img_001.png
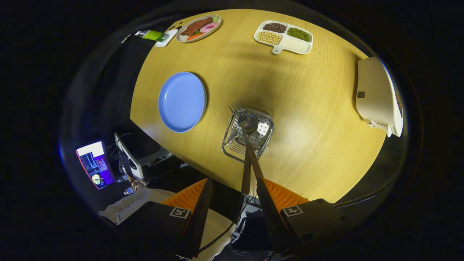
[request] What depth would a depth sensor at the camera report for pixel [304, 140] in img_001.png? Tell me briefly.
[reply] Estimated at 10.4 inches.
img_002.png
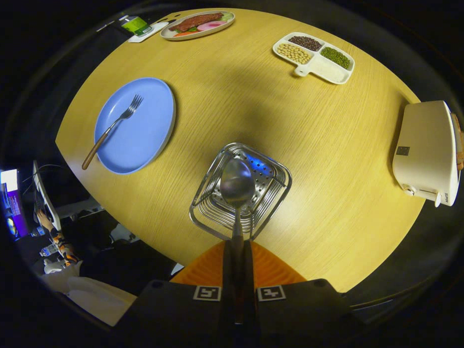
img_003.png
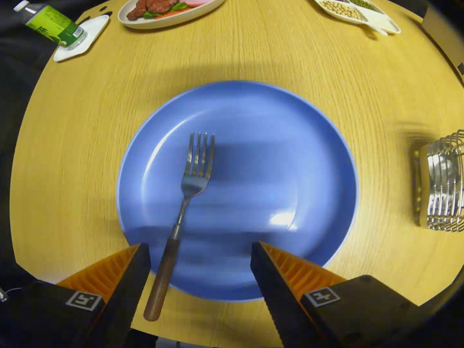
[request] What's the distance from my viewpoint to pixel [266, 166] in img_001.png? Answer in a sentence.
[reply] It's about 12.3 inches away.
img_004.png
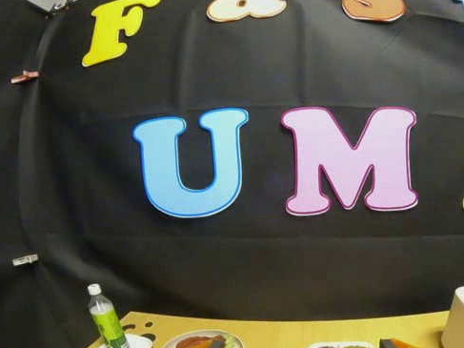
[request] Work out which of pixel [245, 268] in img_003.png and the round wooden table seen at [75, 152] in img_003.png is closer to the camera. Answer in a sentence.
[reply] Pretty sure it's pixel [245, 268] in img_003.png.
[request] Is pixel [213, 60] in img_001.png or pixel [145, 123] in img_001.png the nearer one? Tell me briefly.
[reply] Pixel [213, 60] in img_001.png.
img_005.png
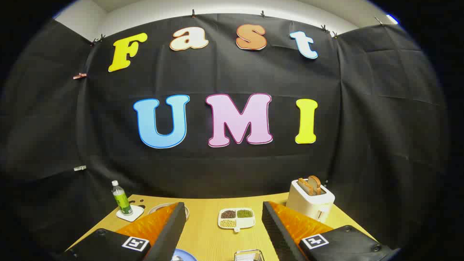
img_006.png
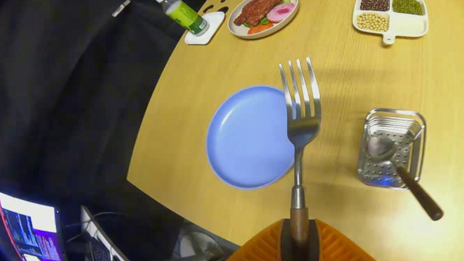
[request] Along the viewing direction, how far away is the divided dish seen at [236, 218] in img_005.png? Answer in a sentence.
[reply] That's 22.5 inches.
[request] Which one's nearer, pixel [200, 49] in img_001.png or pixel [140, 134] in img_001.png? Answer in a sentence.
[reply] The nearer one is pixel [200, 49] in img_001.png.
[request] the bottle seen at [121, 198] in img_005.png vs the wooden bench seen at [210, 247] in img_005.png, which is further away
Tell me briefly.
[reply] the bottle
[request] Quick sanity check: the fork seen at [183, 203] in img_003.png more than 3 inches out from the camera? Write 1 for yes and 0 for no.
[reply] 1
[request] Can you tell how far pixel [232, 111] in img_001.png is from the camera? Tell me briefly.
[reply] 11.8 inches, roughly.
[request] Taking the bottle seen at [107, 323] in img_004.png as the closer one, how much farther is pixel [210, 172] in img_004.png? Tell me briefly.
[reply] 8.5 inches, approximately.
